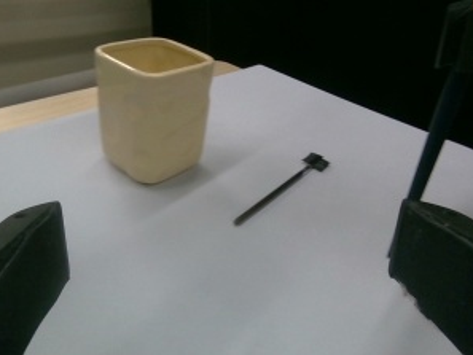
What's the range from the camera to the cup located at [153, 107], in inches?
Estimated at 10.7 inches.
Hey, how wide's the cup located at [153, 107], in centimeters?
It measures about 9.9 centimeters.
